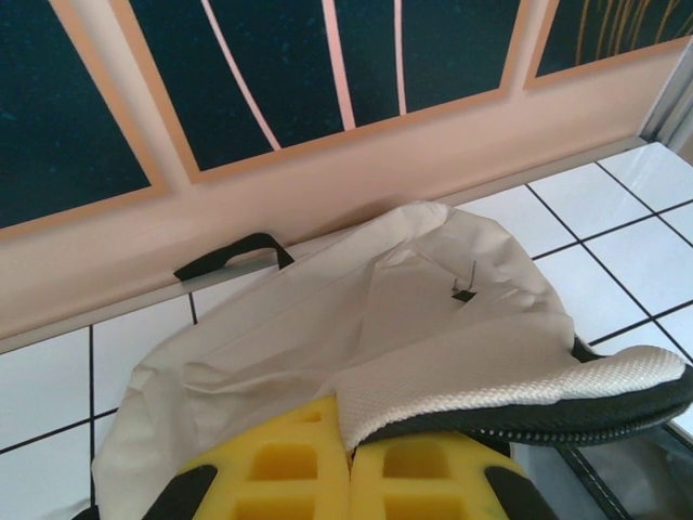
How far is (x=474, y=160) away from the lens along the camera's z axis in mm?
501

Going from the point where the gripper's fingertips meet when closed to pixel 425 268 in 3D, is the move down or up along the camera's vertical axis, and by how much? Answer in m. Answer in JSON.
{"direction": "up", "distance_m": 0.029}

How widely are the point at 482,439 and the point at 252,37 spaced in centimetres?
32.2

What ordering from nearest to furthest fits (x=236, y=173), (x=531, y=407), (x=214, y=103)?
(x=531, y=407) → (x=214, y=103) → (x=236, y=173)

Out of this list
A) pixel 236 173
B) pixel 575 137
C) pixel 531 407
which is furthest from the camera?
pixel 575 137

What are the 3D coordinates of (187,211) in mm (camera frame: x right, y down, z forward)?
(-150, -48, 409)

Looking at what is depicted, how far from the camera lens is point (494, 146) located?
1.628ft

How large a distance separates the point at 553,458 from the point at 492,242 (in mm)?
177

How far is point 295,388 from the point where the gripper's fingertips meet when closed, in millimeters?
272

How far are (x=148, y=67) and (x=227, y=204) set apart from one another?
14.5 cm

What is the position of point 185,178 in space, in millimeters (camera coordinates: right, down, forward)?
(-141, -75, 380)

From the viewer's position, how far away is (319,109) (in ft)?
1.24

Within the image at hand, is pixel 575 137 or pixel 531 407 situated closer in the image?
pixel 531 407

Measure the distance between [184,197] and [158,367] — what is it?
0.15 m

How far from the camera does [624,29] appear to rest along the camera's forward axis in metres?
0.44

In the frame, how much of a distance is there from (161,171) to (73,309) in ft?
0.63

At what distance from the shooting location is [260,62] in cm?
32.8

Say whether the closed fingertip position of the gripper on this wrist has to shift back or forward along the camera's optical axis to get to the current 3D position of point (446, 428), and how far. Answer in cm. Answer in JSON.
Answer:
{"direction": "back", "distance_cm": 2.2}

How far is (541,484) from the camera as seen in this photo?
0.30 metres

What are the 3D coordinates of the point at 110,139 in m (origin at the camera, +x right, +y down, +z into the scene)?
(-0.181, -0.096, 0.330)

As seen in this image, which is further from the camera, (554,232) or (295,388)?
(554,232)

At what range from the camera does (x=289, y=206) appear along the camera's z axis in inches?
17.76

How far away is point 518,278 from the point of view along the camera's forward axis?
1.215ft

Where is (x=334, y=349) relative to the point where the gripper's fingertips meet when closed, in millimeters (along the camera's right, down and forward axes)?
(-11, 41, 280)

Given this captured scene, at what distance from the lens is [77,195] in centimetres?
35.5

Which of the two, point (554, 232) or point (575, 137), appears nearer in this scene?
point (554, 232)
